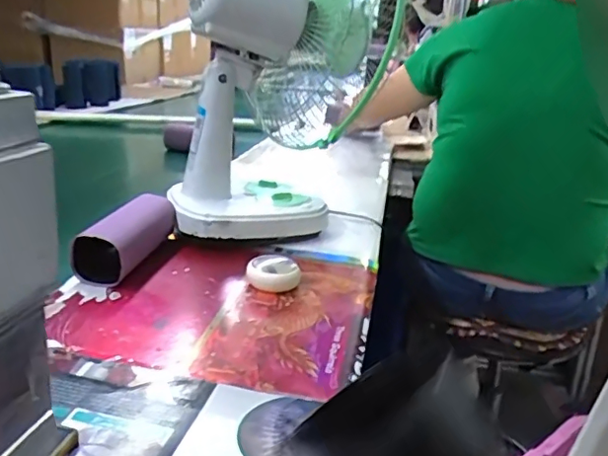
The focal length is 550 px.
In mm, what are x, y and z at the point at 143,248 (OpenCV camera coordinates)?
(-197, 25, 682)

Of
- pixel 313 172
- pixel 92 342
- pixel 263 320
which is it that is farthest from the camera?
pixel 313 172

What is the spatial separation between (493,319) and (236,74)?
0.666m

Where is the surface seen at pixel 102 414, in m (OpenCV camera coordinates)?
(-0.156, 0.143, 0.428)

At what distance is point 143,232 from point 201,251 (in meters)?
0.084

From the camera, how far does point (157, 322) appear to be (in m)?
0.562

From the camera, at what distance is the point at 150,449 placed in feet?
1.296

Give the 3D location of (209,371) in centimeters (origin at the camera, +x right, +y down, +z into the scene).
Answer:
(-8.3, 12.7, 49.0)

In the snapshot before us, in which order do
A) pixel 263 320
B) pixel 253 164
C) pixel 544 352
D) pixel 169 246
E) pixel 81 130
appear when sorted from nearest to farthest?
pixel 263 320 → pixel 169 246 → pixel 544 352 → pixel 253 164 → pixel 81 130

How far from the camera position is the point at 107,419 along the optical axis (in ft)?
1.390

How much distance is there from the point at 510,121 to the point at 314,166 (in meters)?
0.554

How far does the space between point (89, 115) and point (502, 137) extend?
4.106ft

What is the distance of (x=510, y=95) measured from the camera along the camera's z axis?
1036 millimetres

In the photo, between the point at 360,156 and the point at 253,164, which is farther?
the point at 360,156

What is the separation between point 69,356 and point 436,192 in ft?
2.415

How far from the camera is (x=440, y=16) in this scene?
1.838 meters

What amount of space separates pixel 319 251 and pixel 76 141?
1150 millimetres

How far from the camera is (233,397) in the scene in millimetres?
462

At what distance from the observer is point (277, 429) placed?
1.391 feet

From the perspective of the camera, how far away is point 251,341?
21.47 inches

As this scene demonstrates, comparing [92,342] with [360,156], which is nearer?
[92,342]

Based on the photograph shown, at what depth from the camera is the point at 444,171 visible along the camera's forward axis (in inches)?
40.62

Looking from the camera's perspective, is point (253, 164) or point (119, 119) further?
point (119, 119)
